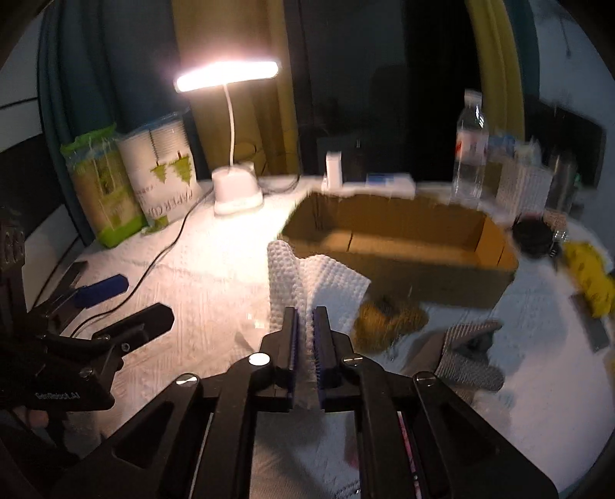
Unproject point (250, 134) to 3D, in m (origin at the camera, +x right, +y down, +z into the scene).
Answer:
(-0.142, -0.312, 0.572)

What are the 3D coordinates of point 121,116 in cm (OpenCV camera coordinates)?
(-54.9, -40.5, 46.6)

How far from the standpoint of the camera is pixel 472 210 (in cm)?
25.8

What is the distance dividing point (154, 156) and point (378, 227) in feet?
1.419

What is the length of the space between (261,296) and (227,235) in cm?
15.9

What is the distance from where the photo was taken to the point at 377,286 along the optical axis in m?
0.238

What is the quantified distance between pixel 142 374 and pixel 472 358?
333 millimetres

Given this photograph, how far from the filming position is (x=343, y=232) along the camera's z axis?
1.149 ft

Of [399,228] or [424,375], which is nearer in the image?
[424,375]

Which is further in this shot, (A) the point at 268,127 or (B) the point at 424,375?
(A) the point at 268,127

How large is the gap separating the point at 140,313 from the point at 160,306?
1.3 cm

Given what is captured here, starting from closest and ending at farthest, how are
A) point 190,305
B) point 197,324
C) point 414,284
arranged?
point 414,284 < point 197,324 < point 190,305

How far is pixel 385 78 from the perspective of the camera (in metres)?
0.674

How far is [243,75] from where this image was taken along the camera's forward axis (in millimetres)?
267

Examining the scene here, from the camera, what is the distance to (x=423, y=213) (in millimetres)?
291

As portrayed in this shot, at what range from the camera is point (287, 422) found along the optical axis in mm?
158

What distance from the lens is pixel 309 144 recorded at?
0.814 meters

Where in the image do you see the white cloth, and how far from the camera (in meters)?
(319, 280), 0.140 meters
